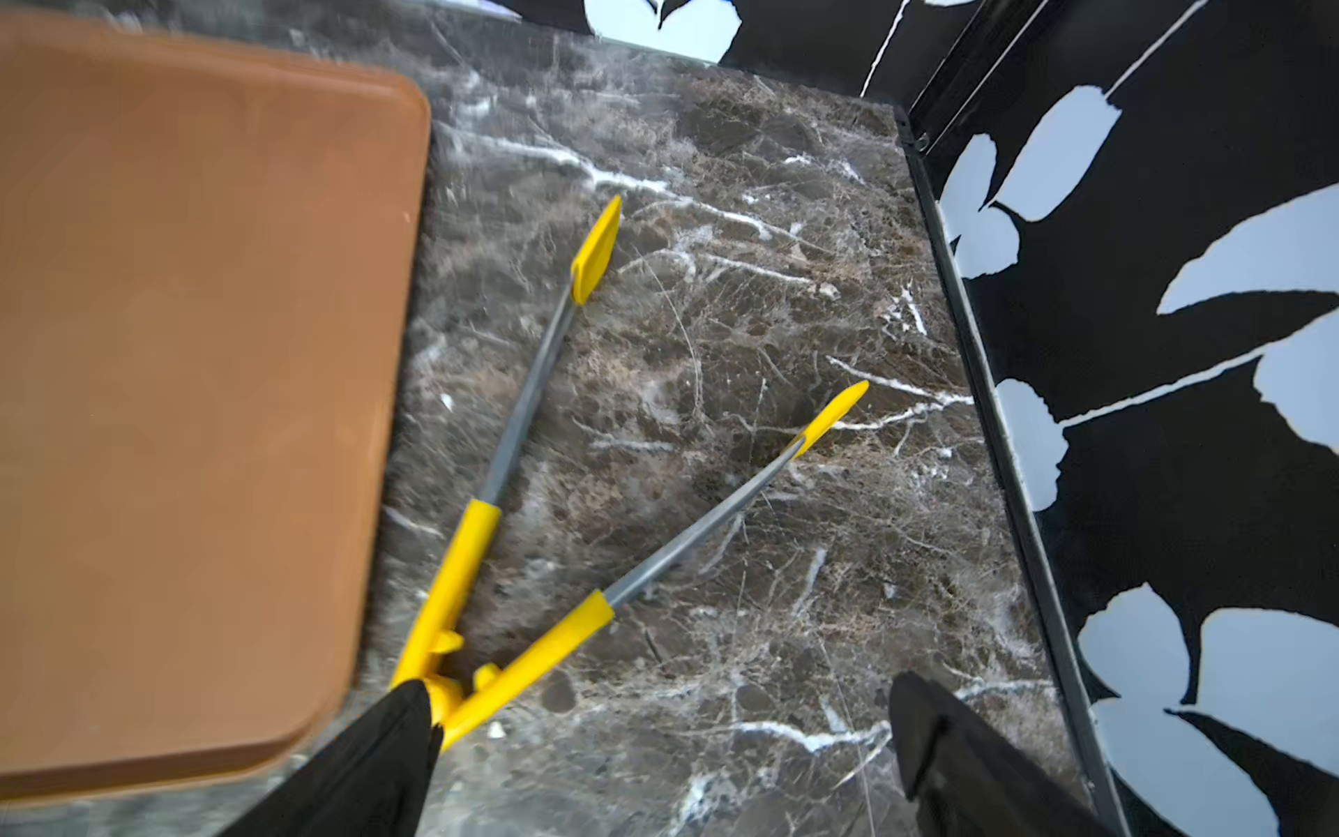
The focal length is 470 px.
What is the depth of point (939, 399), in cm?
33.7
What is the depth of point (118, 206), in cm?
25.4
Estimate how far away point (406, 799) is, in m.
0.083
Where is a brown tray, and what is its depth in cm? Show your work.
Location: (211, 176)
Edge pixels: (214, 42), (214, 776)
Span in the image = 776 - 42 = 734 px
Real span ≈ 39.5 cm
Depth = focal length * real span / span in the image = 470 * 39.5 / 734 = 25.3 cm
